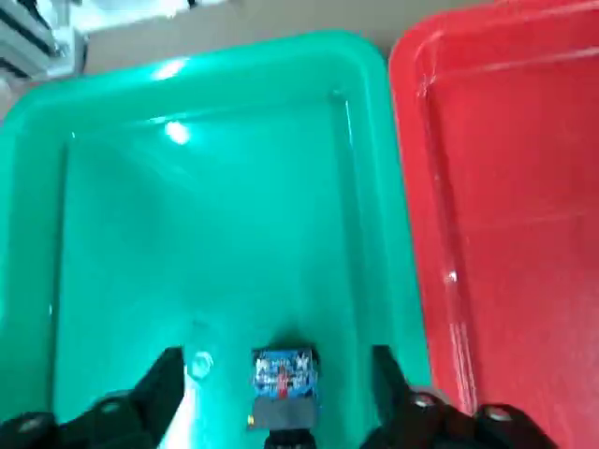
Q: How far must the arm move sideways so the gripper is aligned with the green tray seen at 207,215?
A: left 5.4 centimetres
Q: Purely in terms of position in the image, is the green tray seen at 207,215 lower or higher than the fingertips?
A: higher
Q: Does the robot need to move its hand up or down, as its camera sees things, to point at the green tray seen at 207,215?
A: up
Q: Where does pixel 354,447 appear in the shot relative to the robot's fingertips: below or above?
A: below
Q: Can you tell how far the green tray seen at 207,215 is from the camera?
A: 24.1 centimetres
